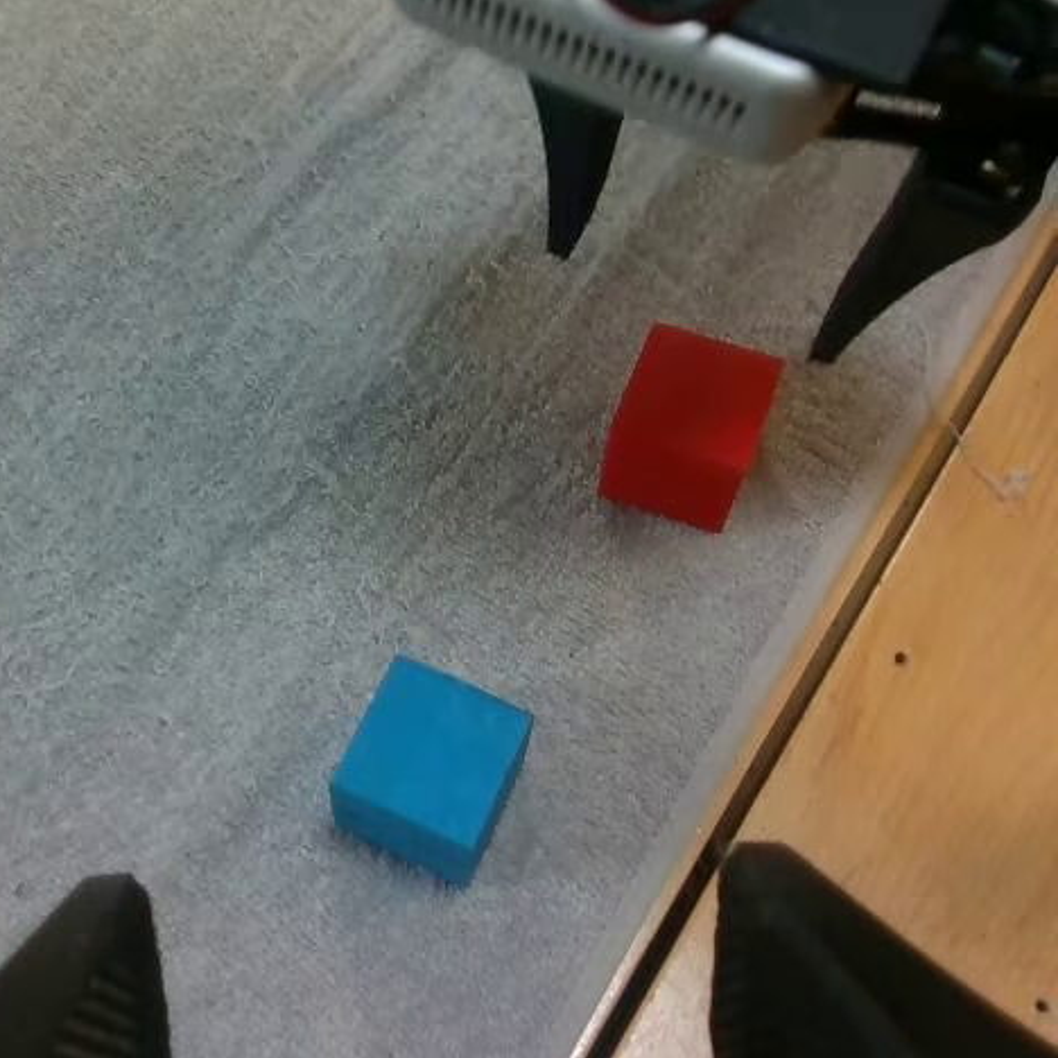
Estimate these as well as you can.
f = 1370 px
Question: If a cursor that belongs on the red cube at pixel <699, 394> sat on the blue cube at pixel <428, 772> instead, which way would it be off, left or right?
Answer: left

Question: Suppose the blue cube at pixel <428, 772> is pushed on its left side, camera view. Does it slide toward the red cube at pixel <699, 394>?
Answer: yes

